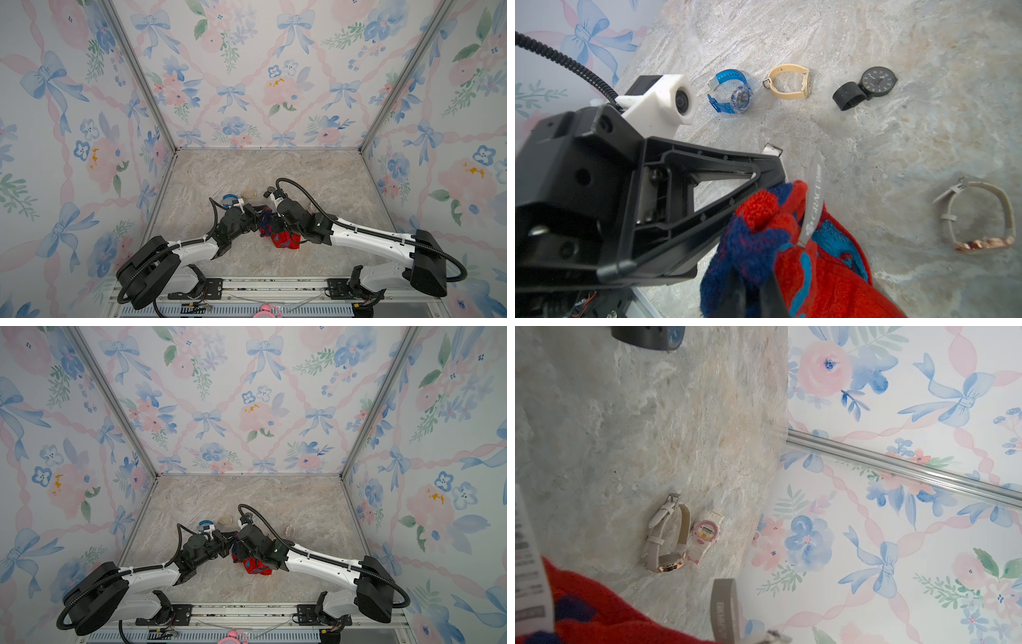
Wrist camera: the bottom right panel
> How far from the point at (x=529, y=445) is the point at (x=778, y=606) (millimetres)?
635
> Kindly provide the distance between the point at (x=711, y=456) and the point at (x=827, y=336). In millimetres, please.
359
> How far off is the point at (x=711, y=456) from whoever took this picture (millimetres)?
353
> Is the point at (x=778, y=606) further away from the camera than the point at (x=912, y=360)? (yes/no)
yes
> distance camera the point at (x=911, y=625)
In millimetres, please.
634
> Tell me how far into the scene the point at (x=827, y=336) sits, measured from the camera. In millimetres, please.
558
> How far would I have to move to get from the point at (x=912, y=360) to the point at (x=638, y=552) in a straight line (millimetres)?
554
